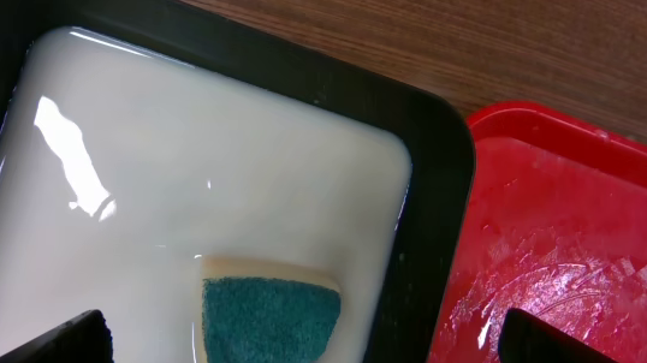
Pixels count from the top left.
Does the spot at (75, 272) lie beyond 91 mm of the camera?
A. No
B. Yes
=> B. Yes
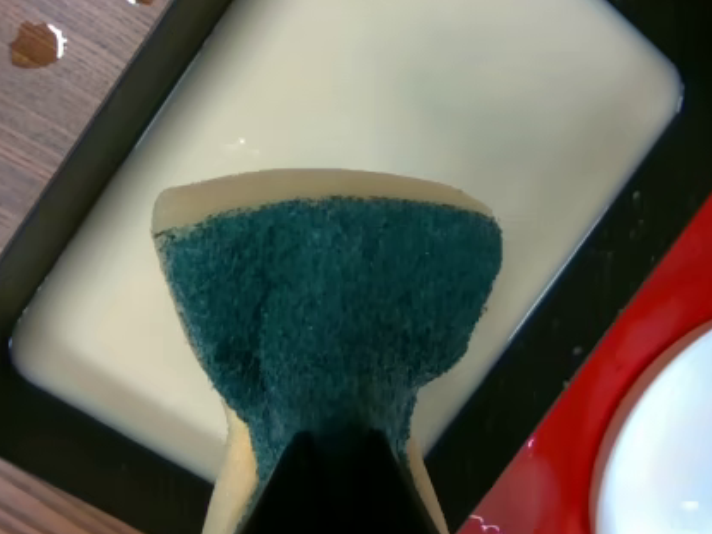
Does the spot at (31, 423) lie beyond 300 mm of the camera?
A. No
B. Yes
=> A. No
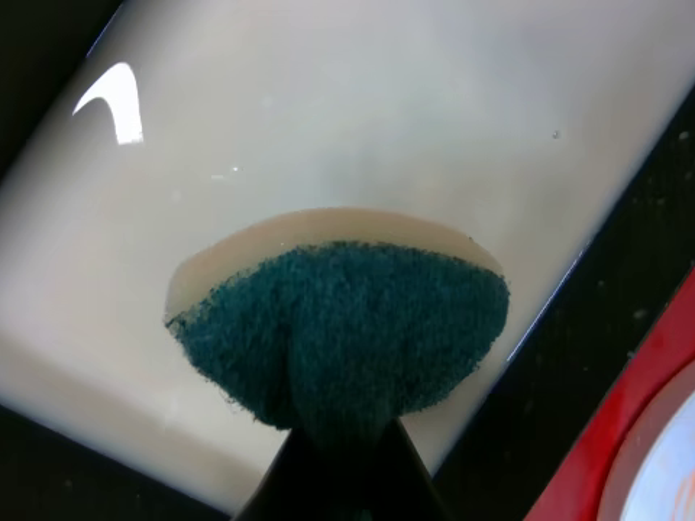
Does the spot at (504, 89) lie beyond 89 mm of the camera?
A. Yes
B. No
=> A. Yes
